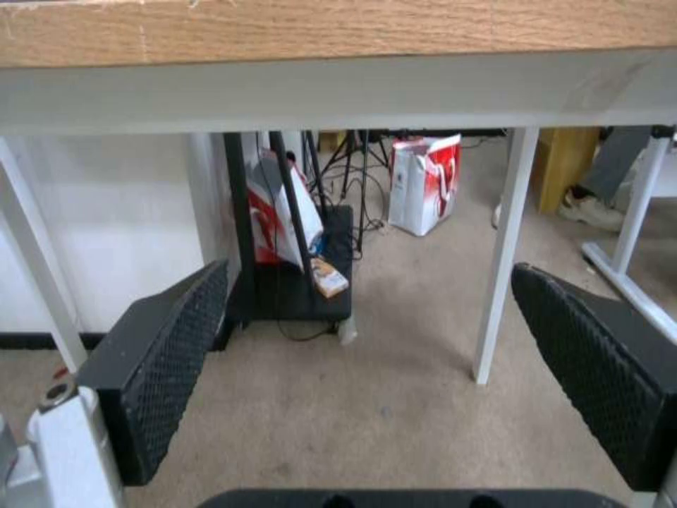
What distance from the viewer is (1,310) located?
1.109 metres

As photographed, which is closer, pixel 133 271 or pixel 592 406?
pixel 592 406

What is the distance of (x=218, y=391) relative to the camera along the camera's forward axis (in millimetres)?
1028

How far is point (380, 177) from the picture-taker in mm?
2077

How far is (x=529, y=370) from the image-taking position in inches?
41.18

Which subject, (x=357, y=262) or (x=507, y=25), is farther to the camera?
(x=357, y=262)

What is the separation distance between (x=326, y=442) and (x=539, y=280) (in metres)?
0.889

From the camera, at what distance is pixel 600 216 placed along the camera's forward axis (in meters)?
1.594

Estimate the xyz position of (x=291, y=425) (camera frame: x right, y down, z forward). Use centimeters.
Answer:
(-13.4, 35.1, 94.8)

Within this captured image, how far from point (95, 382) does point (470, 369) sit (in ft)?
3.652

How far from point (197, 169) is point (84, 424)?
1008 mm

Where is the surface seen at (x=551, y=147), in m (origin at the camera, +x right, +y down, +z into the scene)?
(1.030, -0.399, 1.652)

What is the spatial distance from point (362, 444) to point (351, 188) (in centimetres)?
121.1

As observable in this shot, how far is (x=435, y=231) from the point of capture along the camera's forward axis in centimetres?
162.5

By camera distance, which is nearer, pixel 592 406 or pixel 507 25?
pixel 592 406

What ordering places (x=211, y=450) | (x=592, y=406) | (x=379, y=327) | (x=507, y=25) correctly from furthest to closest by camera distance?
(x=379, y=327), (x=211, y=450), (x=507, y=25), (x=592, y=406)

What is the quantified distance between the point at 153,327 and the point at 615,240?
1.967m

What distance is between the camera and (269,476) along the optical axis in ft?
2.792

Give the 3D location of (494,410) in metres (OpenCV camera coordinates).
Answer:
(0.433, 0.325, 0.956)

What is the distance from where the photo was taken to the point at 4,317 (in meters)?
1.120

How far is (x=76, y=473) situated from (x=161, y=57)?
0.512 feet

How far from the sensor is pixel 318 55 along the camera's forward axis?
0.168m

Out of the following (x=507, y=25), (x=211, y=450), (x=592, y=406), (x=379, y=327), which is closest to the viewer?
(x=592, y=406)
